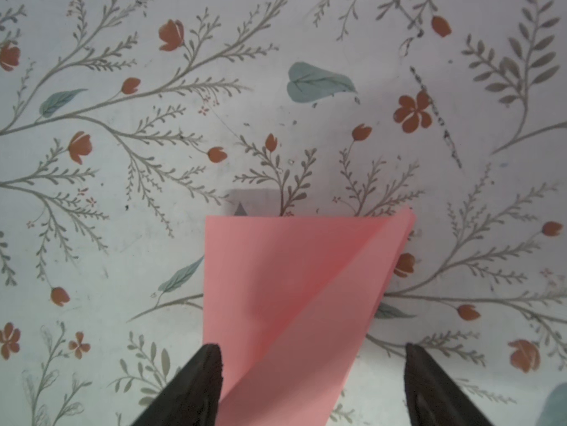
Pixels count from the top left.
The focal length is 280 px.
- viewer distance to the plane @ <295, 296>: 12.0 cm
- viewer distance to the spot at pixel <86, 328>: 15.7 cm
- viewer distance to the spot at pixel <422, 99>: 11.3 cm
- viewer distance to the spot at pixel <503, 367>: 10.3 cm
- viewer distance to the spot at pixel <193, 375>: 8.2 cm
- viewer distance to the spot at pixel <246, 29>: 13.6 cm
